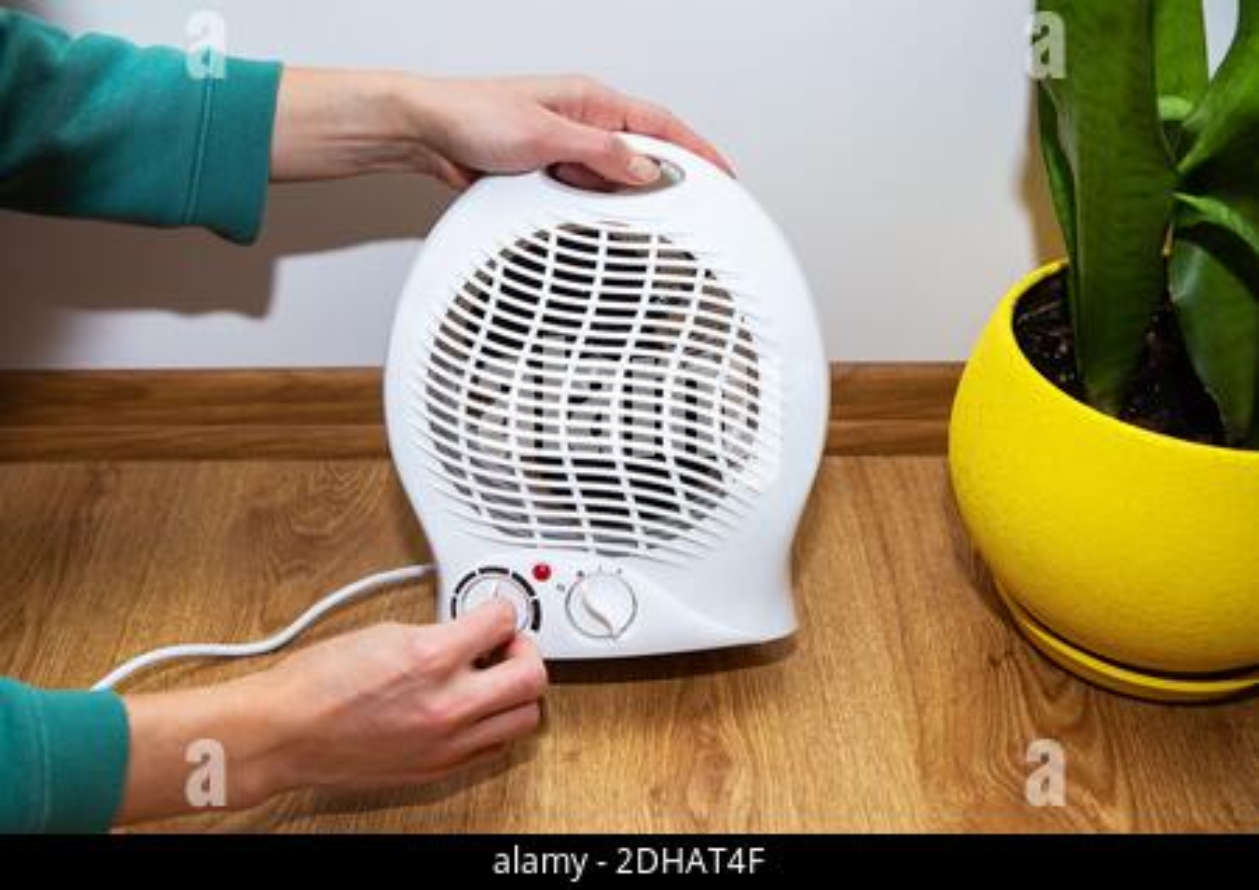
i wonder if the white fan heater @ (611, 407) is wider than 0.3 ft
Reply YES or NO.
YES
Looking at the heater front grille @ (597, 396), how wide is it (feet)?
0.6 ft
